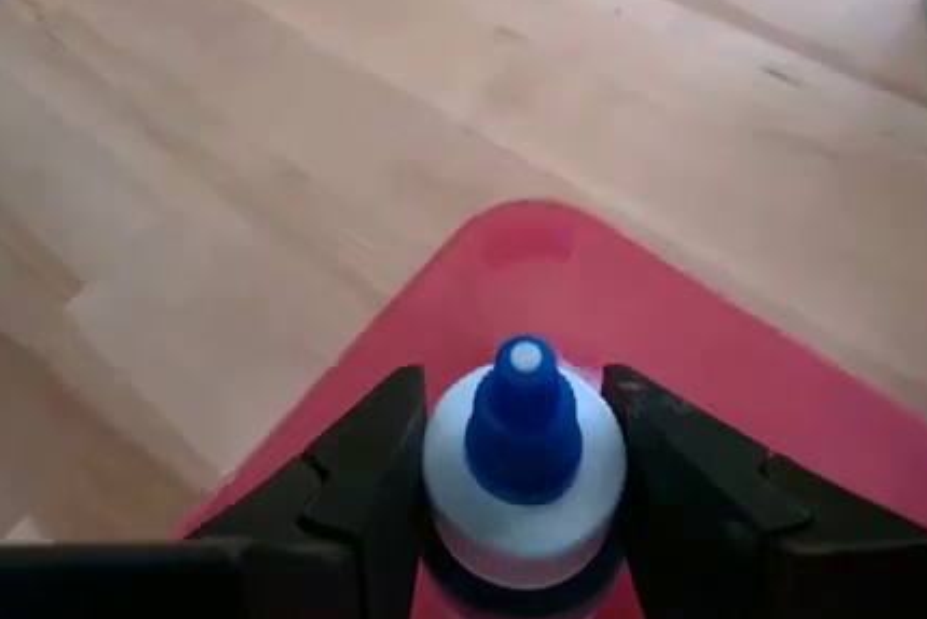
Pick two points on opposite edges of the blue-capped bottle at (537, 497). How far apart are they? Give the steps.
Real size ~ 2.3 cm
Opposite edges: (430, 497), (619, 497)
Size in the image = 619 - 430 = 189 px
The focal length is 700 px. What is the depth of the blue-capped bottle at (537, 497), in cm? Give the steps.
Distance = focal length * real size / size in the image = 700 * 2.3 / 189 = 8.5 cm
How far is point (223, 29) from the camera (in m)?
0.282
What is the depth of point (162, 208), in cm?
24.2
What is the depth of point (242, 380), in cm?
20.8
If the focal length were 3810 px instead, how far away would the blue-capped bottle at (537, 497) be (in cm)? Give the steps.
Distance = focal length * real size / size in the image = 3810 * 2.3 / 189 = 46.4 cm
